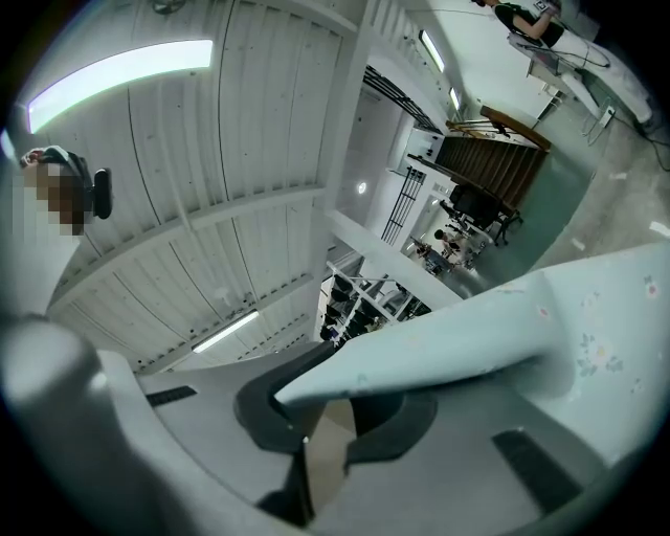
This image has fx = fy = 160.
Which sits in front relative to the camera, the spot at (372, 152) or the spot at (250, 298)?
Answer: The spot at (250, 298)
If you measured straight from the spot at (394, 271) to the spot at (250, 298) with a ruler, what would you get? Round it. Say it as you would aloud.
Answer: Two hundred thirty-seven centimetres
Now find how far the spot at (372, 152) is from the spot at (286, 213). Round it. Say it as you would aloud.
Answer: Six hundred sixteen centimetres
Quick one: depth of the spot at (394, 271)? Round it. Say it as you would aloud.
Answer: One hundred seventy-seven centimetres
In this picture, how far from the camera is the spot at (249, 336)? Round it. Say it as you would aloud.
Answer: Three hundred twenty-two centimetres
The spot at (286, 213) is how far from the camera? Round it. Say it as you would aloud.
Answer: Two hundred six centimetres
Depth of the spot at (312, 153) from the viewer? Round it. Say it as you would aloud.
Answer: One hundred seventy-one centimetres
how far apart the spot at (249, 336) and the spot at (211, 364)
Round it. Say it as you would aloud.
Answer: One hundred seventeen centimetres
